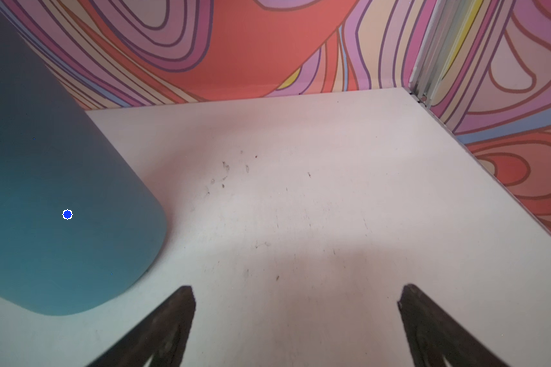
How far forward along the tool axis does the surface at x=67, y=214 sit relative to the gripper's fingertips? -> 3.3 centimeters.
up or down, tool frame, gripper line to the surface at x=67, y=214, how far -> Up 1.8 centimeters.
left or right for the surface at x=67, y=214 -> Left.
